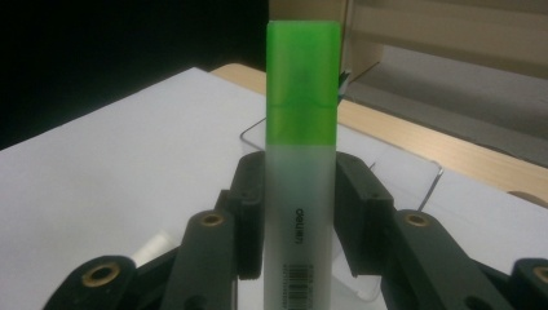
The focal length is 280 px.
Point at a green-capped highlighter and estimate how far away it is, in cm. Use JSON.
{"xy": [303, 45], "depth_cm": 7.5}
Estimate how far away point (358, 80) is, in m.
1.919
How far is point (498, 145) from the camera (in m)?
1.382
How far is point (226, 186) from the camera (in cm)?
30.8
